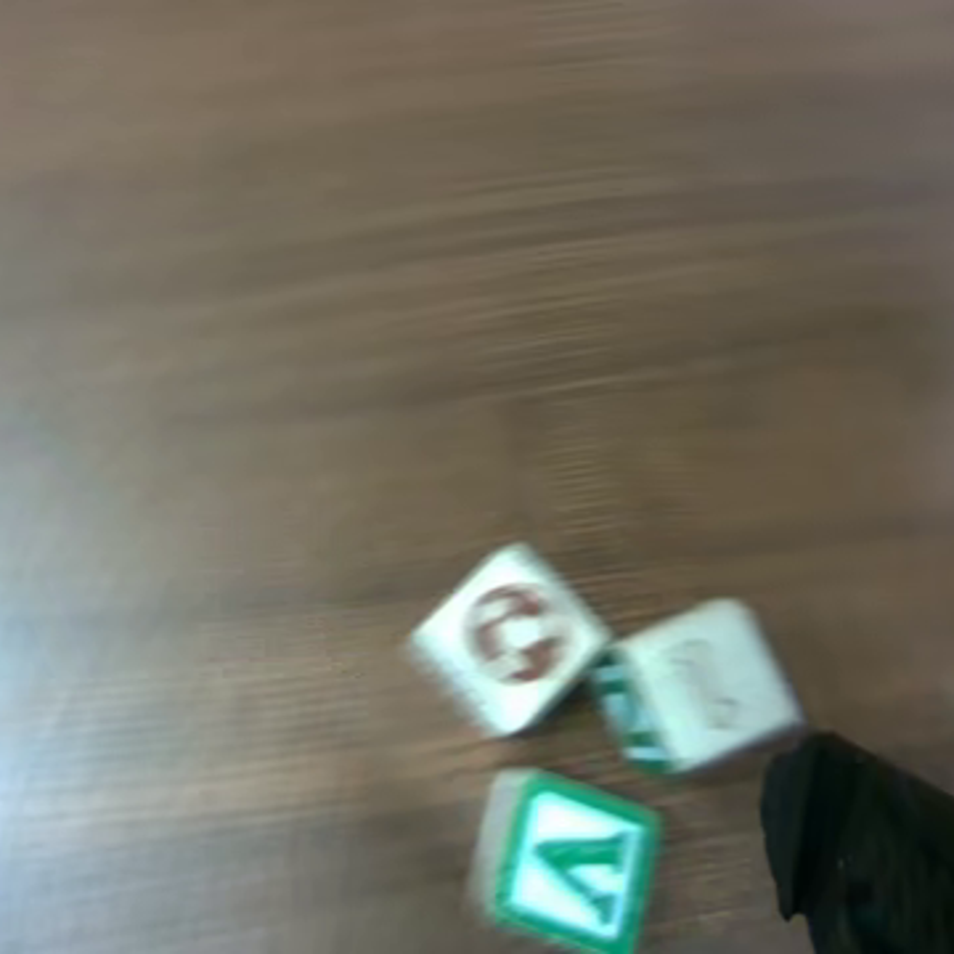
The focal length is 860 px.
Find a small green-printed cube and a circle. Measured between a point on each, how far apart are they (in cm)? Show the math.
Small green-printed cube: at (565, 859), depth ≈ 17.6 cm
Circle: at (512, 610), depth ≈ 19.1 cm
Difference in the image plane ≈ 5.0 cm
Depth difference = 19.1 − 17.6 = 1.5 cm
Distance = √(difference in the image plane² + depth difference²) = √(5.0² + 1.5²) = 5.2 cm
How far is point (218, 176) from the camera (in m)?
0.259
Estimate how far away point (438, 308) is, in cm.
24.8
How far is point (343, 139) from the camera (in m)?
0.265
